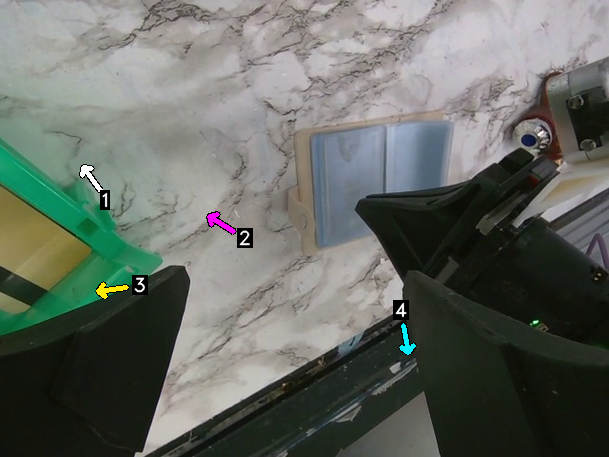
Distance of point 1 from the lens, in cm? About 21.8 cm.
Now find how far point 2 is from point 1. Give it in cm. About 8.4 cm.
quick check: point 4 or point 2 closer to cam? Point 2.
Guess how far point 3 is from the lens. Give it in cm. About 19.9 cm.
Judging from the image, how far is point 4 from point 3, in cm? About 36.4 cm.
